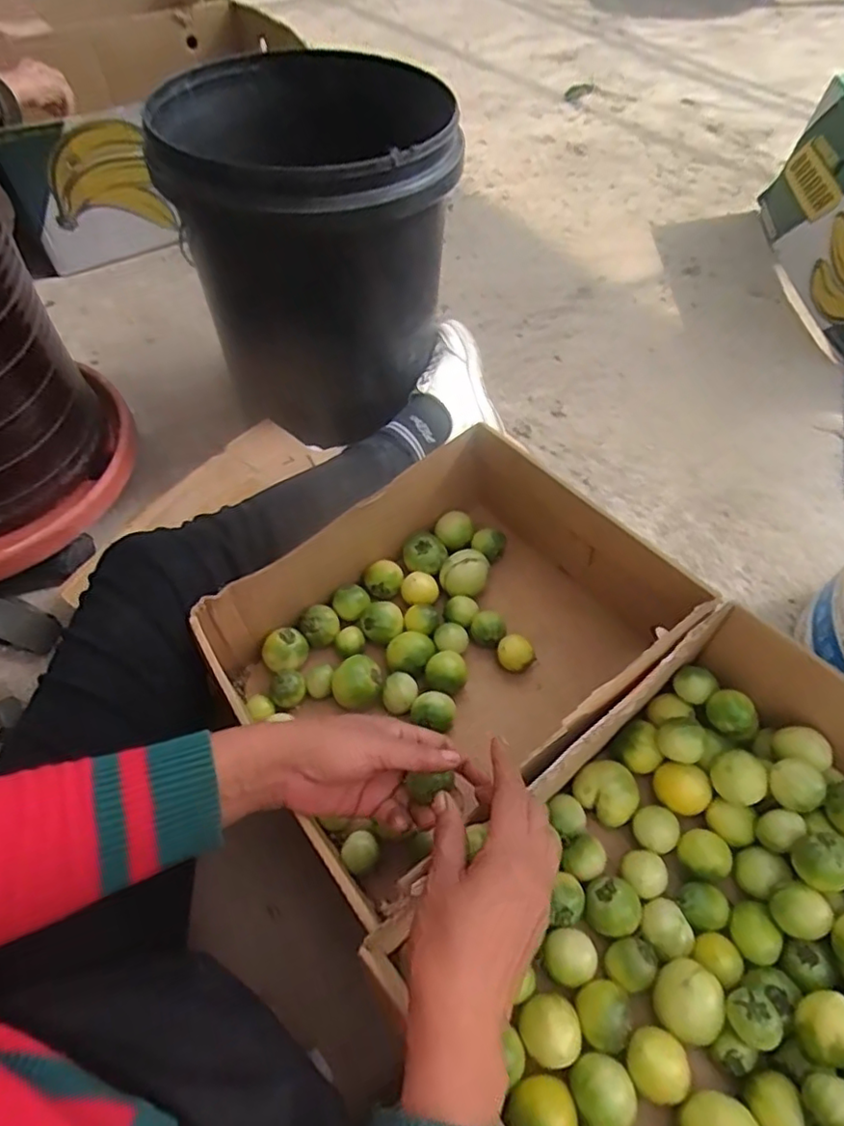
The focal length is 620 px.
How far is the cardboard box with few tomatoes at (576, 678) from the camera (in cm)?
52.3
